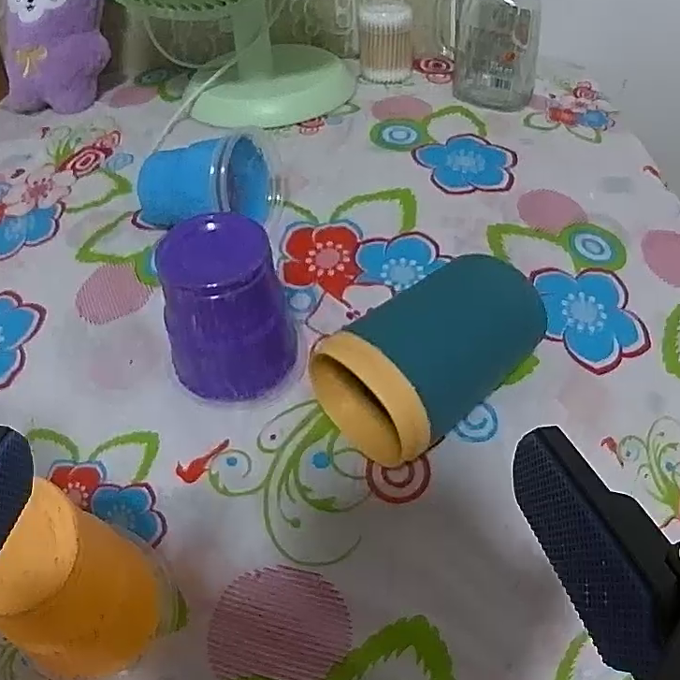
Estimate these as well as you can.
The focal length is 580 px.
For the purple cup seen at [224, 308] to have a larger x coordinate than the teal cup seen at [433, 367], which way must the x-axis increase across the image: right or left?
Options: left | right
left
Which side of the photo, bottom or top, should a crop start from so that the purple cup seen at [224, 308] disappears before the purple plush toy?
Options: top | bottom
bottom
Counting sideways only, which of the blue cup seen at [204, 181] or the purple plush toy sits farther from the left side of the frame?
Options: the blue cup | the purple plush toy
the blue cup
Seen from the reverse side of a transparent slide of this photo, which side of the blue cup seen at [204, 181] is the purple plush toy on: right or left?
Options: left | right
right
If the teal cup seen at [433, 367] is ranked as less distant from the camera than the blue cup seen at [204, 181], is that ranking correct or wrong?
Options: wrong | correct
correct
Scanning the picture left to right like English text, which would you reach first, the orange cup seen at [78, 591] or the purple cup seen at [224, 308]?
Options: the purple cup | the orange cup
the orange cup
